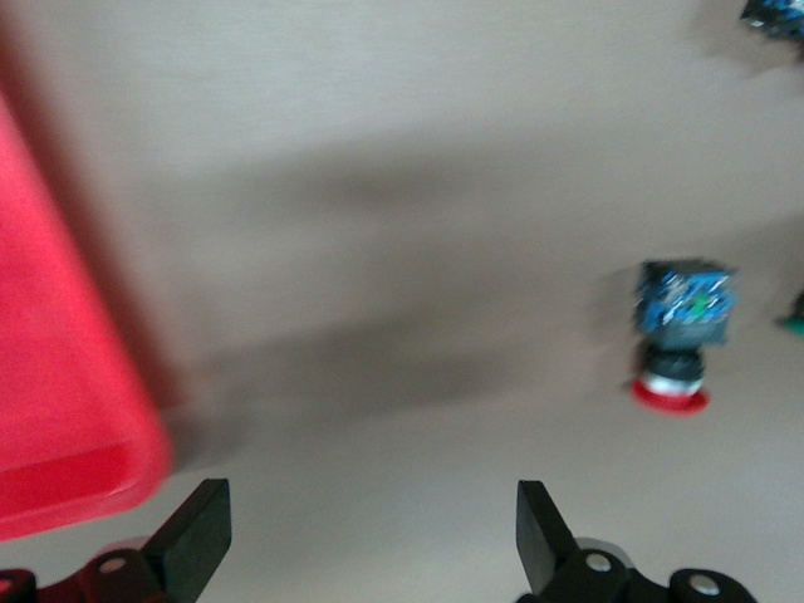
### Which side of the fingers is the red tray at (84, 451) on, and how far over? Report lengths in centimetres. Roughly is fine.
16 centimetres to the left

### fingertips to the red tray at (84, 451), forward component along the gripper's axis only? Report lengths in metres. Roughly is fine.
Approximately 0.09 metres

